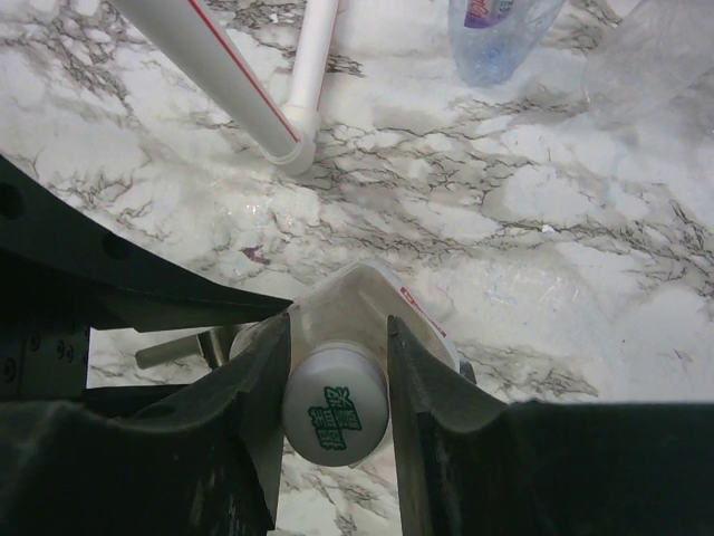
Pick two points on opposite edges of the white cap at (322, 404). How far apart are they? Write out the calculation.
Real size ≈ 2.8 cm
Edge pixels: (282, 404), (387, 404)
Size in pixels = 387 − 282 = 105 px
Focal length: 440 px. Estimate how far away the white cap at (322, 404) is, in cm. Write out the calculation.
Distance = focal length × real size / size in pixels = 440 × 2.8 / 105 = 11.7 cm
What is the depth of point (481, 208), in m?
0.34
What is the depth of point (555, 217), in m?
0.33
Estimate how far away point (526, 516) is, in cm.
3.6
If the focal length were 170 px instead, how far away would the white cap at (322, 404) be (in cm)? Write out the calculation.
Distance = focal length × real size / size in pixels = 170 × 2.8 / 105 = 4.5 cm
